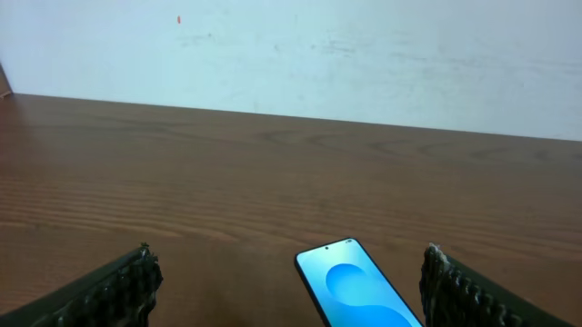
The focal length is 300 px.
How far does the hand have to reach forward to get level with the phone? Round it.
11 cm

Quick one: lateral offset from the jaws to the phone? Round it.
right by 6 cm

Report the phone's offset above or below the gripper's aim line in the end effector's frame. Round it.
down by 15 cm

